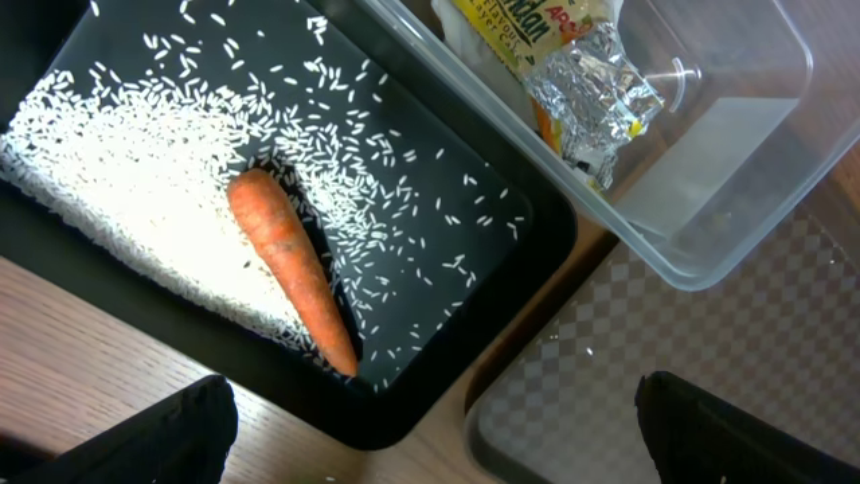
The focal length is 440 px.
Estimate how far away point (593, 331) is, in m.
0.30
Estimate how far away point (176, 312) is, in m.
0.24
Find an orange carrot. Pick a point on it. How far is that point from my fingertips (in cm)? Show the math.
Where the fingertips would meet: pixel (428, 397), depth ≈ 9.5 cm
Orange carrot: pixel (261, 207), depth ≈ 21.8 cm
Forward = object depth - fingertip depth = 21.8 - 9.5 = 12.3 cm
Right of the fingertips ≈ -8.5 cm
Down from the fingertips ≈ -5.2 cm
Straight-line distance = √(forward² + right² + down²) = √(12.3² + (-8.5)² + (-5.2)²) = 15.8 cm
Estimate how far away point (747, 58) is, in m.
0.22
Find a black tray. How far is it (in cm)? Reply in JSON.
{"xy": [366, 418], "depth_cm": 28.2}
